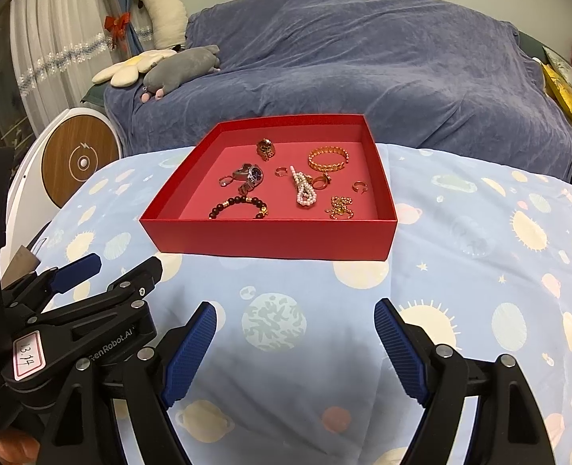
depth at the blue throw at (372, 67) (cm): 78
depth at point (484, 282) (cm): 17
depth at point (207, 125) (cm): 87
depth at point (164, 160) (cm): 42
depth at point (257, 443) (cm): 12
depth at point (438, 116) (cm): 63
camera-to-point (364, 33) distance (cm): 82
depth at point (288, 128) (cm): 37
